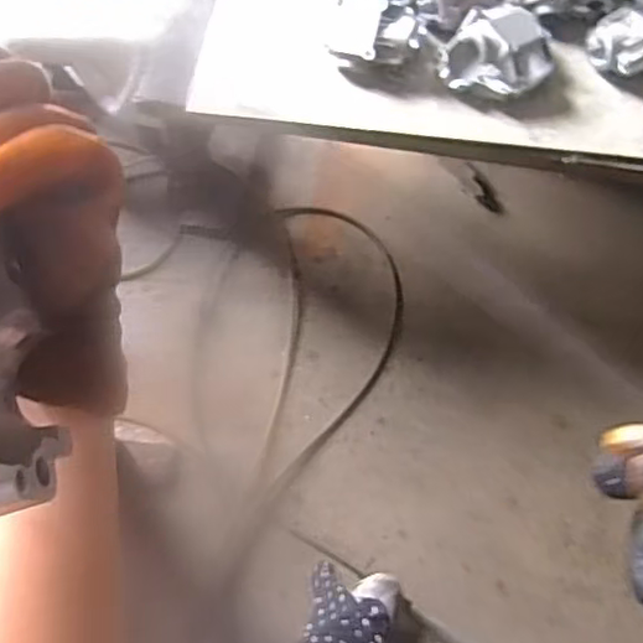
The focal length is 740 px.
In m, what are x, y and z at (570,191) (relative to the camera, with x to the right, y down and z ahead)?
(0.527, -0.279, 1.556)

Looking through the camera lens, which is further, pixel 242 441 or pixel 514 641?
pixel 242 441

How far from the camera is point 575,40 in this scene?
1232 mm

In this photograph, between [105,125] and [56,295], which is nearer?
[56,295]

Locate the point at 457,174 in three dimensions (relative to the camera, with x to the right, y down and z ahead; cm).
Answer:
(30.8, -33.6, 164.8)

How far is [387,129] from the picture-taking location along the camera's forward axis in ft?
3.934

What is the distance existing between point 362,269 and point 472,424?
1.305 ft

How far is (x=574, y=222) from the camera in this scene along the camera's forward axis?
1.608m

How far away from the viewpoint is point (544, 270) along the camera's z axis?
168.3 centimetres

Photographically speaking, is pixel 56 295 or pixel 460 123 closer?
pixel 56 295

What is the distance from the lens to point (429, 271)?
64.39 inches

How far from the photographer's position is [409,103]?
1183 mm

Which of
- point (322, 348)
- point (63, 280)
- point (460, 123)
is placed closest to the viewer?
point (63, 280)

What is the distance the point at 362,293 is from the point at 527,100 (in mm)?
555

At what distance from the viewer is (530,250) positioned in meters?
1.668

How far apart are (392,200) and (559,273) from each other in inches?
16.37

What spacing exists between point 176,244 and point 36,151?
1.313m

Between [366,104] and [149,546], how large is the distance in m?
0.837

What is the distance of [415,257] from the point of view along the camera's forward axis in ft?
5.373

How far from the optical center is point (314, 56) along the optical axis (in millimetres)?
1206

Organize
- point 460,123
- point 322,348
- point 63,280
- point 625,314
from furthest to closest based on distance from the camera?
point 625,314 > point 322,348 > point 460,123 > point 63,280

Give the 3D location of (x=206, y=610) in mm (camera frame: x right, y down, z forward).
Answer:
(-190, 467, 1274)

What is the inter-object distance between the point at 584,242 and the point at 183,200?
0.879 metres
